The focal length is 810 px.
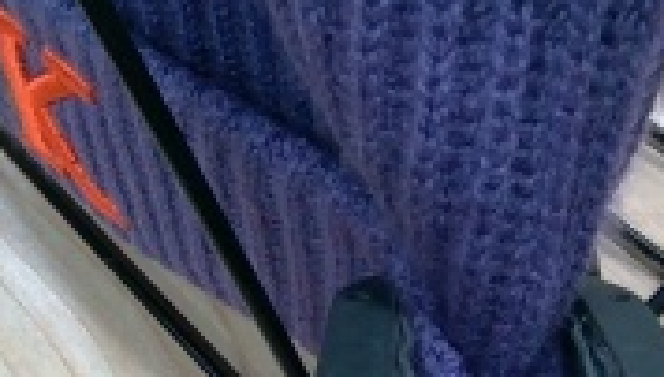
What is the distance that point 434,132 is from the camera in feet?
0.244

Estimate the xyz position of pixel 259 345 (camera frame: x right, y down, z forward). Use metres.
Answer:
(-0.016, 0.035, 0.180)

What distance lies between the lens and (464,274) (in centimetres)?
8.2

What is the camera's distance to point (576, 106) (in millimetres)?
69

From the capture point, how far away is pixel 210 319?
185 mm

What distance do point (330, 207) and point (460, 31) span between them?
33mm

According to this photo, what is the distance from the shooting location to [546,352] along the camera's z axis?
87 mm

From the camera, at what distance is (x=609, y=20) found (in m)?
0.065

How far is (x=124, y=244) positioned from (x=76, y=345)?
2.8cm

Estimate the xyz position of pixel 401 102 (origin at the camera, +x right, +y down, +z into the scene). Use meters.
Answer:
(0.006, -0.008, 0.076)

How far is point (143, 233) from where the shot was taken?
171mm

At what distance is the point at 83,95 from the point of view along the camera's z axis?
0.470 feet

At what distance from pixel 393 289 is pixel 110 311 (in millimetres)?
113

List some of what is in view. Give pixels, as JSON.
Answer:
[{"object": "slanting rack wire", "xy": [158, 121]}]

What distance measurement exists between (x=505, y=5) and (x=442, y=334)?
3.7 cm
